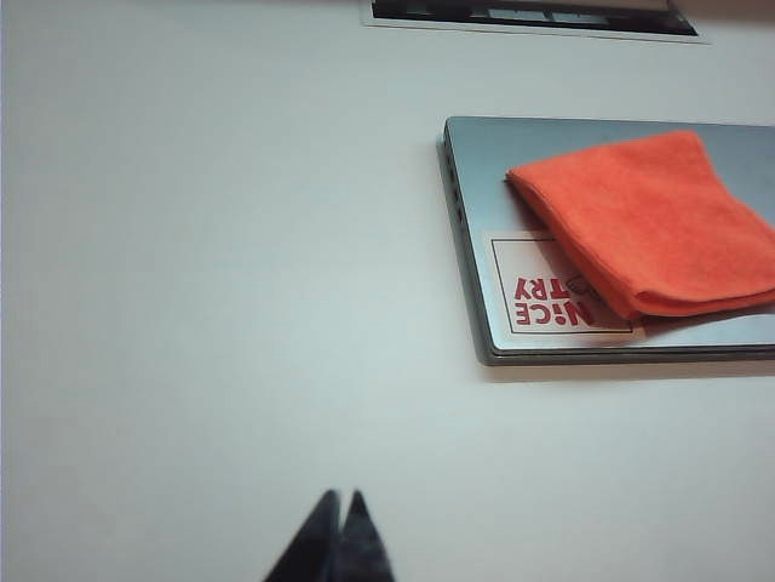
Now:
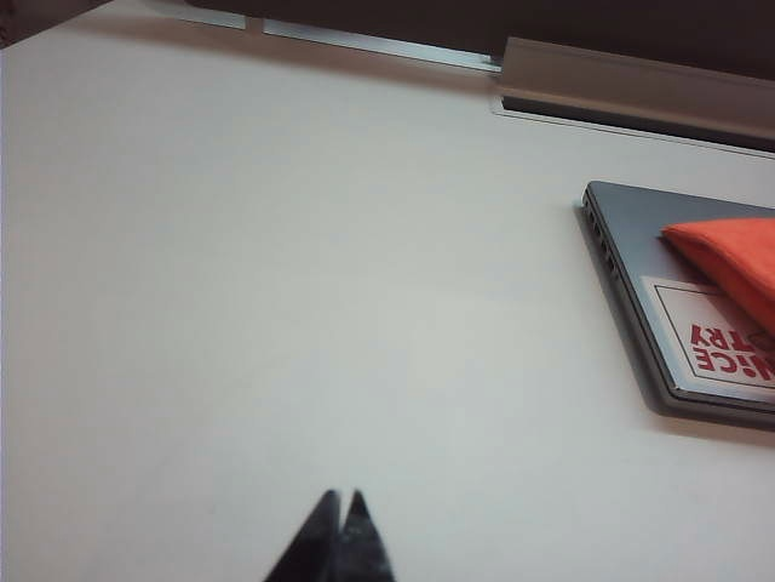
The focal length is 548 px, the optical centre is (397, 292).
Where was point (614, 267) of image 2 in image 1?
[462, 219]
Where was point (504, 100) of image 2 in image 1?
[375, 3]
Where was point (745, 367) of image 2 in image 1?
[557, 316]
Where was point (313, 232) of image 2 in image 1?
[173, 222]
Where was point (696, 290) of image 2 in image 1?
[529, 238]
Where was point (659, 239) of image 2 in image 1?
[504, 182]
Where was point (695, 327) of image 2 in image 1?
[521, 281]
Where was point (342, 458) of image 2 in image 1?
[212, 464]
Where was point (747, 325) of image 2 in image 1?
[568, 270]
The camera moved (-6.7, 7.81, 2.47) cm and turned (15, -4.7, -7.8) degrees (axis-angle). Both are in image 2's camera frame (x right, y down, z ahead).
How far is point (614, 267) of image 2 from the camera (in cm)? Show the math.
Match in image 1: (462, 219)
Lens distortion: small
Without the rotation = (462, 219) rotated by (-15, 4.7, 7.8) degrees = (508, 376)
Disparity in y = 376 - 267 = 109 px
Pixels from centre = 376 - 292 = 84 px
Depth = (focal length * move down - pixels from centre * move ahead) / disparity = (548 * 7.81 - 84 * 2.47) / 109 = (4279.88 - 207.48) / 109 = 4072.4 / 109 = 37.4 cm
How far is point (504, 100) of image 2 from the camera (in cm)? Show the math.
Match in image 1: (375, 3)
Lens distortion: small
Without the rotation = (375, 3) rotated by (-15, 4.7, 7.8) degrees = (447, 169)
Disparity in y = 169 - 100 = 69 px
Pixels from centre = 169 - 292 = -123 px
Depth = (focal length * move down - pixels from centre * move ahead) / disparity = (548 * 7.81 - (-123) * 2.47) / 69 = (4279.88 - (-303.81)) / 69 = 4583.69 / 69 = 66.4 cm
